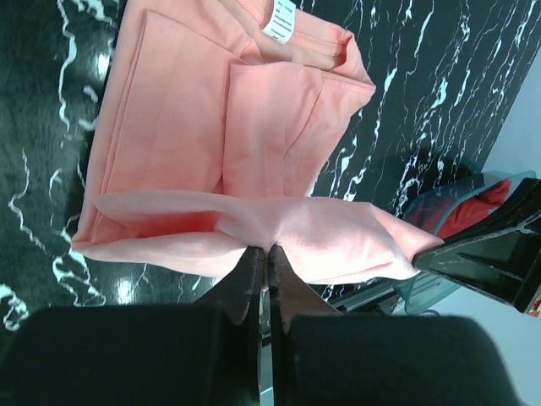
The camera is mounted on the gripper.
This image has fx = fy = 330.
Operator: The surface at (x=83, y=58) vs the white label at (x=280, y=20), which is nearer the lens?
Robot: The surface at (x=83, y=58).
